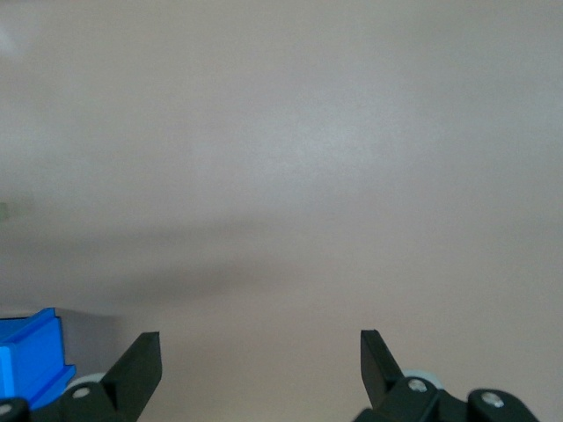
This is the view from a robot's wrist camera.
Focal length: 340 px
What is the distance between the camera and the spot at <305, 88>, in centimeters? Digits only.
62.1
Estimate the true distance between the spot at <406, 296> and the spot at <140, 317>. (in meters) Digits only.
0.522
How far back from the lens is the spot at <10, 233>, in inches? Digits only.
24.8
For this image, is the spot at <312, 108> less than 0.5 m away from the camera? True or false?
False.
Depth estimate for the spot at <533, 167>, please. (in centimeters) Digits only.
65.0
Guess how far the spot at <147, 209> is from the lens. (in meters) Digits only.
0.634
